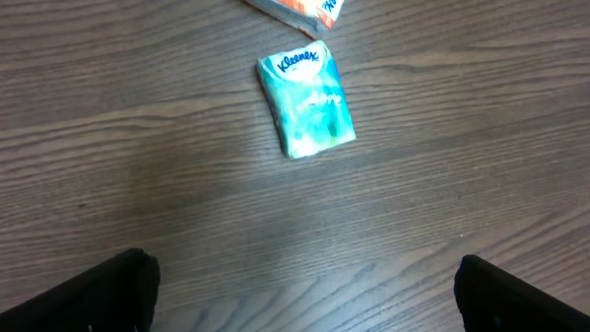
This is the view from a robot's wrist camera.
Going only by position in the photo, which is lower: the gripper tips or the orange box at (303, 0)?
The gripper tips.
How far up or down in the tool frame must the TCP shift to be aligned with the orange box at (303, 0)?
Up by 72 millimetres.
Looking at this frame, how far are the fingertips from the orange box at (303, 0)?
184 millimetres.
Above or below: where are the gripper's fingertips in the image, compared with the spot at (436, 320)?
Above.
